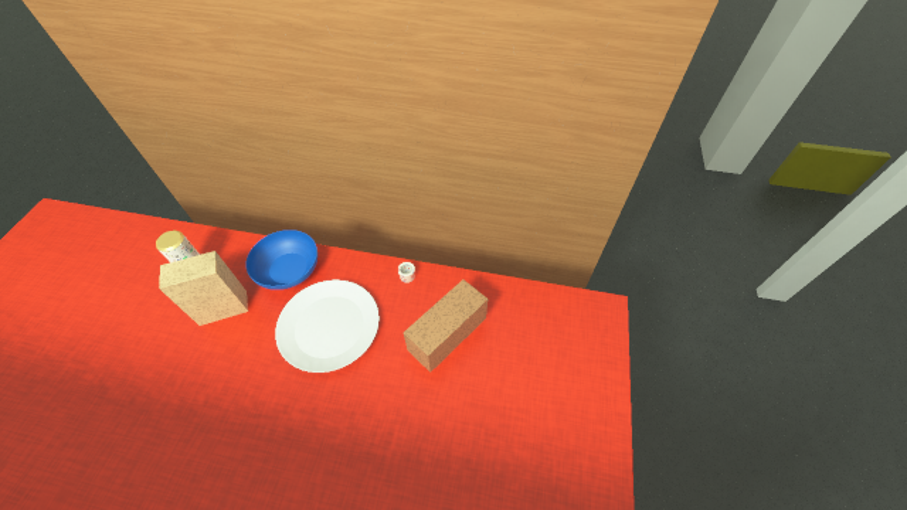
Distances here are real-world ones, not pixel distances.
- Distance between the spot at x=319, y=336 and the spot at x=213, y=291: 219mm
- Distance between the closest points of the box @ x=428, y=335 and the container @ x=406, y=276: 113mm
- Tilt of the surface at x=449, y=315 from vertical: 90 deg
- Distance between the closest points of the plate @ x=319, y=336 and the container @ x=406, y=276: 76mm
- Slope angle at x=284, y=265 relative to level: 0 deg
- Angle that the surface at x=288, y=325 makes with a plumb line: 70 deg
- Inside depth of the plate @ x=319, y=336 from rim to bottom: 13mm
